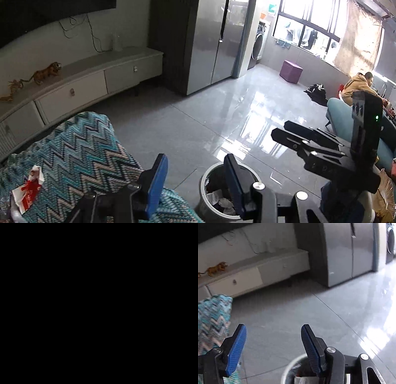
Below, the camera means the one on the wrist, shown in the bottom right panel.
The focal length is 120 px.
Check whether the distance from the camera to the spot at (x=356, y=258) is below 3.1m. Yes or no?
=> yes
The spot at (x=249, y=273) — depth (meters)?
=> 1.14m
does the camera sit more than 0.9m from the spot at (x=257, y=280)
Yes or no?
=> yes
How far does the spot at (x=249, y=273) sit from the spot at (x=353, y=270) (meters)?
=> 1.20m
